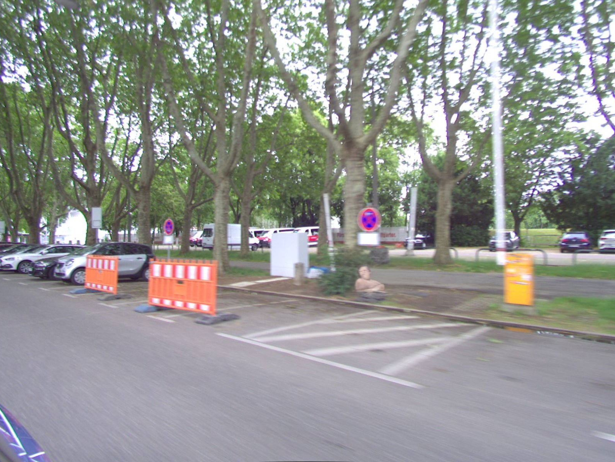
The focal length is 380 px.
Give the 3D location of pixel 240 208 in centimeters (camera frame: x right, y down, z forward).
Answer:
(-455, -152, 2623)

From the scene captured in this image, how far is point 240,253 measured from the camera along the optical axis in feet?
85.5

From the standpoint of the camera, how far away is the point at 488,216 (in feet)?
116

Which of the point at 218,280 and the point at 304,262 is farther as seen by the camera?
the point at 304,262

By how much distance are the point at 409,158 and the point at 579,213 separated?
74.3 ft

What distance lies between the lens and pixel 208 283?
285 inches

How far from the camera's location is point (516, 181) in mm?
32217

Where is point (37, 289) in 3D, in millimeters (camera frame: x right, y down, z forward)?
(-8775, 1839, 12539)

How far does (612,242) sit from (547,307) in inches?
858

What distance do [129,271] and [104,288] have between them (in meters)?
4.41

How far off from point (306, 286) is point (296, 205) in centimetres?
3991

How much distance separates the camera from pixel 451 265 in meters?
16.6

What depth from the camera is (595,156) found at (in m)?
28.9

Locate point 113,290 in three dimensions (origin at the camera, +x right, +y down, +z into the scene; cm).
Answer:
(-517, 154, 1024)

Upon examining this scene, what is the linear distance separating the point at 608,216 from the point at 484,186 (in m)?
9.39

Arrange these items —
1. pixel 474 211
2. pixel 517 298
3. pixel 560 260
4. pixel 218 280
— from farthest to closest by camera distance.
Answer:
pixel 474 211, pixel 560 260, pixel 517 298, pixel 218 280

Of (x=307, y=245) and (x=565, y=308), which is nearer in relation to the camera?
(x=565, y=308)

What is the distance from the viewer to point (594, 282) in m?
11.7

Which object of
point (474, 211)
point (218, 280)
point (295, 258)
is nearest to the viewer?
point (218, 280)

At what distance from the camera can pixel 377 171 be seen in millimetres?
40497

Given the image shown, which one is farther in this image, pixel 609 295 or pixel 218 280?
pixel 609 295

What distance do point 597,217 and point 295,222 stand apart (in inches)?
1254

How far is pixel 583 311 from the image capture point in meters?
8.13
